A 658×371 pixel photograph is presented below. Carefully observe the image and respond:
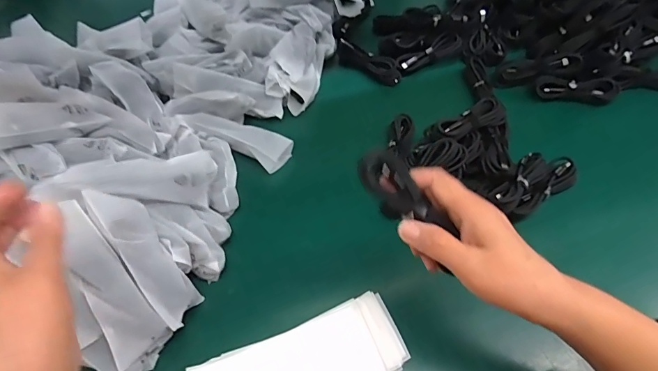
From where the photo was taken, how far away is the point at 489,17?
0.648 m

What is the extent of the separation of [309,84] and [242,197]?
192 mm

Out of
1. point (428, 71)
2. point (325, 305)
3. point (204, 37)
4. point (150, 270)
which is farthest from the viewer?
point (428, 71)

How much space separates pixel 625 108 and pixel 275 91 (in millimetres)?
500

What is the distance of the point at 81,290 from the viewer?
1.134 ft

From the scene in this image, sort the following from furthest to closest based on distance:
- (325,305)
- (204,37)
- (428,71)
(428,71) → (204,37) → (325,305)

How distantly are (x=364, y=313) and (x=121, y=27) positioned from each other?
48.9cm

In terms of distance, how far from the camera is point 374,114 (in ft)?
2.020

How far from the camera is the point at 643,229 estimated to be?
0.554 meters

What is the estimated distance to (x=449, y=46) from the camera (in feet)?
2.005

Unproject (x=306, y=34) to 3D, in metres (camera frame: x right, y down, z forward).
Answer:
(-0.034, -0.230, 0.604)

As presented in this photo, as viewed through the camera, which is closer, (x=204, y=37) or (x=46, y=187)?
(x=46, y=187)

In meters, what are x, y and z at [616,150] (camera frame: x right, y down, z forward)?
(0.418, -0.051, 0.576)

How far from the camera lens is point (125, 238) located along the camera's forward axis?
0.368 metres

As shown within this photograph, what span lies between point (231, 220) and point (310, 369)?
198 mm

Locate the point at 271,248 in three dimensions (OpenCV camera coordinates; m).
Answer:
(-0.072, 0.079, 0.494)

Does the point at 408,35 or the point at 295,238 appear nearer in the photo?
the point at 295,238

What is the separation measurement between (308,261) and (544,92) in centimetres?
40.8

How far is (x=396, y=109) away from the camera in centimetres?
62.7

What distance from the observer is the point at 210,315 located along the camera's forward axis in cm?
42.5

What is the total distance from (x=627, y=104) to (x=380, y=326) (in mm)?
493

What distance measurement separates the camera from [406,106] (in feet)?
2.070

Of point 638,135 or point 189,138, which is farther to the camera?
point 638,135
